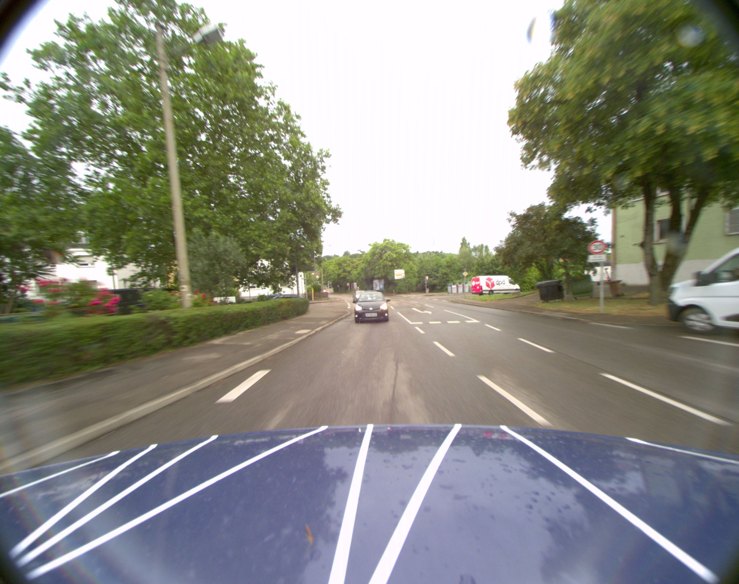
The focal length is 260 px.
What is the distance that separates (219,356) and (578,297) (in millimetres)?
18494

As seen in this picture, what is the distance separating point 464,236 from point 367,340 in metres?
66.9

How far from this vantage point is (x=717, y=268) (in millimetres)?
6377

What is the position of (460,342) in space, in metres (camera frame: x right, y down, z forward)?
(2.60, 1.39, 7.51)

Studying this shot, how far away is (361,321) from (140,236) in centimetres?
1004

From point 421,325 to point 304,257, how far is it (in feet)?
26.4

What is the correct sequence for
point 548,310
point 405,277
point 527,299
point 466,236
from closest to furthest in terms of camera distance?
point 548,310
point 527,299
point 405,277
point 466,236

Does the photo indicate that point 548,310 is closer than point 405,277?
Yes

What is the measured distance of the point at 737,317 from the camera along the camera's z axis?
6002 mm

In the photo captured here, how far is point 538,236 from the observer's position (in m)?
17.2

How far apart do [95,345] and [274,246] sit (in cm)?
870

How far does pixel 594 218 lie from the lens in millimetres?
15178

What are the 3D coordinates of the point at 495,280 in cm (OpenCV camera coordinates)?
(1611, -189, 3371)

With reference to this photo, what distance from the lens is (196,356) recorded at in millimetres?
6985

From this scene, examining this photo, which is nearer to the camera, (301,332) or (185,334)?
(185,334)

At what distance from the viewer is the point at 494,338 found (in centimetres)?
808

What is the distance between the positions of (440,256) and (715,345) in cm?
5829

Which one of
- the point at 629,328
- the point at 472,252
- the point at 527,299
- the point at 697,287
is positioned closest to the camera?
the point at 697,287

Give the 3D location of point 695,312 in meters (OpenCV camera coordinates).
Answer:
(8.76, 0.48, 7.01)

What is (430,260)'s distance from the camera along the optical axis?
207 ft

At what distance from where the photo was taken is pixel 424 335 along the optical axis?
890cm

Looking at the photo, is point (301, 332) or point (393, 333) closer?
point (393, 333)

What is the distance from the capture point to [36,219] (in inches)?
453
